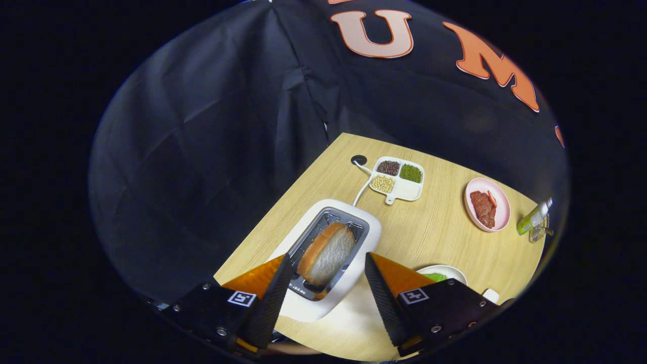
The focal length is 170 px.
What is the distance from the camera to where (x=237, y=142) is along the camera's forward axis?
2.030 ft

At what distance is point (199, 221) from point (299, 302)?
652 mm

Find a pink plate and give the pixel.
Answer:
(501, 208)

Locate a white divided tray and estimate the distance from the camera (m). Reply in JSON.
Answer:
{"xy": [410, 191], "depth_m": 0.425}

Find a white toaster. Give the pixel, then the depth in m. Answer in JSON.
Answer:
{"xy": [370, 226], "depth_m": 0.220}

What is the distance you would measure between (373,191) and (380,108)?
45.3 centimetres

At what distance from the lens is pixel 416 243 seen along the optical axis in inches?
13.38

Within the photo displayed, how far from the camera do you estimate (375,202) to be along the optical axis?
440 millimetres

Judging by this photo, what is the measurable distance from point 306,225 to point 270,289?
0.167m

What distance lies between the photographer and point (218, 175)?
58.6 centimetres

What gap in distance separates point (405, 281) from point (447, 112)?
63.5 cm

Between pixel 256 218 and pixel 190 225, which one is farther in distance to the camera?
pixel 256 218

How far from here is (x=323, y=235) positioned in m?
0.171

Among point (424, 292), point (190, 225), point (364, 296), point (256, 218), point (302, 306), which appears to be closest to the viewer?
point (424, 292)

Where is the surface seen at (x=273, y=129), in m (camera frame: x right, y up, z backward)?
(-0.276, 0.340, -0.754)

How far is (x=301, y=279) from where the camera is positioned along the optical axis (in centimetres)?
18.1

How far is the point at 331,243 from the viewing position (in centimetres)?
17.2

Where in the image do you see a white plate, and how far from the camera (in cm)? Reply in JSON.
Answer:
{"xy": [445, 270], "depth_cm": 24.8}

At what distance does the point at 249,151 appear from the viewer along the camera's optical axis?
69.2cm

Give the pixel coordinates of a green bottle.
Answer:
[534,217]

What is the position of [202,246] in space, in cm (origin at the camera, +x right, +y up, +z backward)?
(-59.7, -31.6, -56.9)

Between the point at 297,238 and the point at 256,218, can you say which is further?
the point at 256,218
